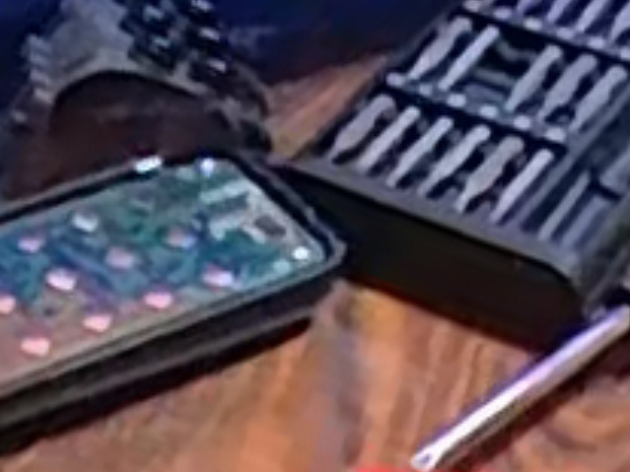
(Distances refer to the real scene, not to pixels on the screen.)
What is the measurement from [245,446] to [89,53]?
0.08 meters

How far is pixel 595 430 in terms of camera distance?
33.3 centimetres

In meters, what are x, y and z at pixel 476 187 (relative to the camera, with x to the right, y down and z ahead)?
(0.030, -0.009, 0.363)

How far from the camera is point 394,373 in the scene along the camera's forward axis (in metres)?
0.34

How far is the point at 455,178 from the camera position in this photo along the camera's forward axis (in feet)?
1.20

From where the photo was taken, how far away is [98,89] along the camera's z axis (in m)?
0.36

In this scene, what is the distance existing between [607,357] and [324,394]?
0.05 metres

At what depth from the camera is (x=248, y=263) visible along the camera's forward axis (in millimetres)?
341

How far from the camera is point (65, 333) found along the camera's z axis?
1.063ft

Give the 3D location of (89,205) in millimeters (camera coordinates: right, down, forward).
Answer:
(-41, -5, 349)

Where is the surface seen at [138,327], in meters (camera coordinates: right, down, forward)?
(-0.030, 0.016, 0.326)

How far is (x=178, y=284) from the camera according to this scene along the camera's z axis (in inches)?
13.18

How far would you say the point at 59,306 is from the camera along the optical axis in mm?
330

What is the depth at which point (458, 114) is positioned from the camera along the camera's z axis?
0.38m
